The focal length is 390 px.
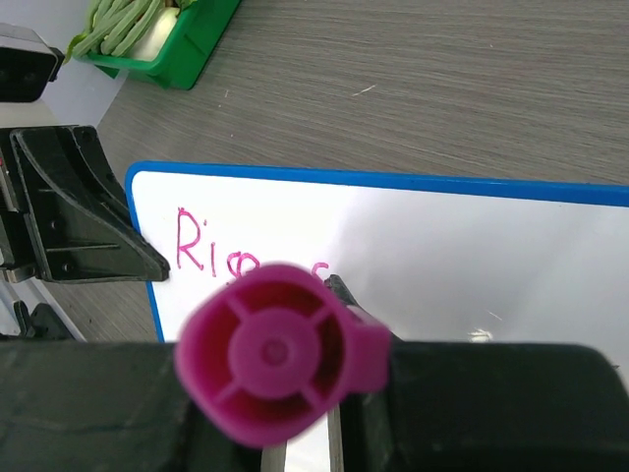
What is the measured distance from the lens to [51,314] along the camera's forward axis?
1.564ft

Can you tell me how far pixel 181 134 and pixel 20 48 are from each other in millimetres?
257

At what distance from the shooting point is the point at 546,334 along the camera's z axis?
14.5cm

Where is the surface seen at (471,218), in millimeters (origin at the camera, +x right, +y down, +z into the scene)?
(58, -6, 143)

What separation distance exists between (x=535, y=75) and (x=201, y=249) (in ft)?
0.913

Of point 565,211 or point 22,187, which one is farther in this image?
point 22,187

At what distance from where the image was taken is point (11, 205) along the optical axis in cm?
23.5

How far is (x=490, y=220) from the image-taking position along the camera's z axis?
14.0 cm

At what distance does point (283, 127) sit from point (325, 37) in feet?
0.368

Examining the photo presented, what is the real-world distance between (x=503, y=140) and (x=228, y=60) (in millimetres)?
355

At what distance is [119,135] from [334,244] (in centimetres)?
50.0

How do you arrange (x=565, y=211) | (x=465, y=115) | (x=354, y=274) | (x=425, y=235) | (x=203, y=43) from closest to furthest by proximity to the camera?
(x=565, y=211)
(x=425, y=235)
(x=354, y=274)
(x=465, y=115)
(x=203, y=43)

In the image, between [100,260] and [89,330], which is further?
[89,330]

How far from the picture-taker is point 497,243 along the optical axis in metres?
0.141

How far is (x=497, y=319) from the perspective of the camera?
0.150m

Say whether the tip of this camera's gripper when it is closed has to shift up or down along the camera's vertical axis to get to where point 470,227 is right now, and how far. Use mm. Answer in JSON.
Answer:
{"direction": "up", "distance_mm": 21}

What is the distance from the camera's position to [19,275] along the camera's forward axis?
241mm

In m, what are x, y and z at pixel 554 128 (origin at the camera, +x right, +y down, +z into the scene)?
(0.172, -0.077, 0.274)

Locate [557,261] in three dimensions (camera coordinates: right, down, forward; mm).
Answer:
(85, 9, 134)

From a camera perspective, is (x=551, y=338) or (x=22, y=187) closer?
(x=551, y=338)

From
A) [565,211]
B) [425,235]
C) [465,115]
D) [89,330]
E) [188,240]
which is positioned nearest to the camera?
[565,211]

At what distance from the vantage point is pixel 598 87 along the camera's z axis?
269 mm

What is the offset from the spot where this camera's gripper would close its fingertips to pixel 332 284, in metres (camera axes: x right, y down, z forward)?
(0.009, -0.001, -0.016)

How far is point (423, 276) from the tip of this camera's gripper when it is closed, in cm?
4.8

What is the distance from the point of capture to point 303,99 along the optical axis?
403 mm

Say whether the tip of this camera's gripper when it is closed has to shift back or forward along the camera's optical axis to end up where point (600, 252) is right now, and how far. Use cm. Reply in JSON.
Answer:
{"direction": "back", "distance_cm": 2.1}

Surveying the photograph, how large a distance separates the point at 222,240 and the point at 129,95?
0.480m
